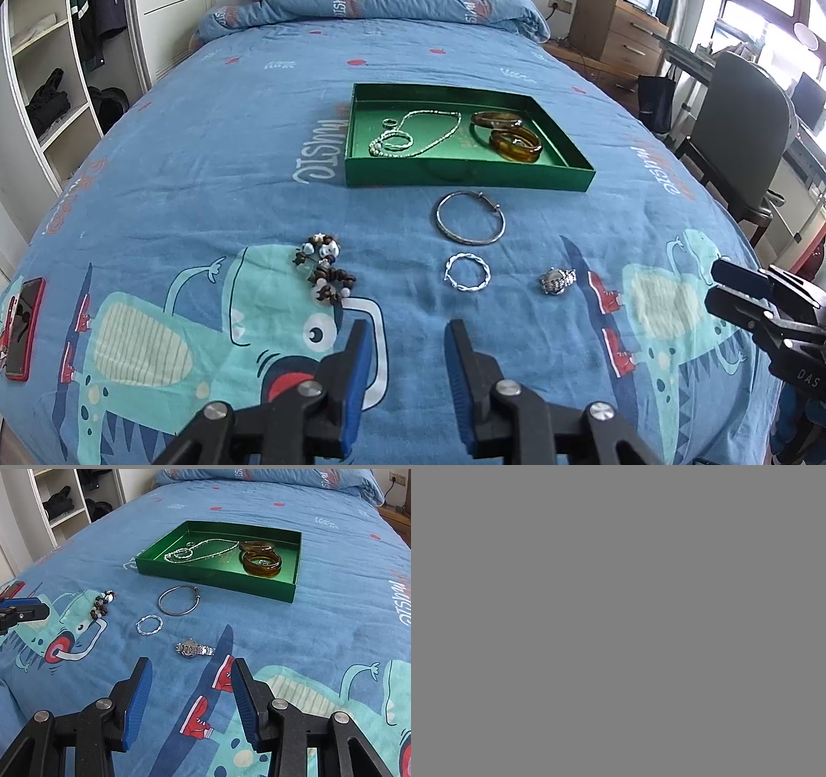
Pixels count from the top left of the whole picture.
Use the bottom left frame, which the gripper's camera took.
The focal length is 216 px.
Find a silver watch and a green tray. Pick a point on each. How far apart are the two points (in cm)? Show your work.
Silver watch: at (195, 648), depth ~ 26.7 cm
Green tray: at (214, 581), depth ~ 35.5 cm
Offset across the image ~ 10.0 cm
Depth offset = 35.5 - 26.7 = 8.8 cm
Distance = sqrt(offset across the image**2 + depth offset**2) = sqrt(10.0**2 + 8.8**2) = 13.3 cm
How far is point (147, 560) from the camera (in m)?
0.400
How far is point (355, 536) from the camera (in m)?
0.480
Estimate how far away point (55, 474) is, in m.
1.173
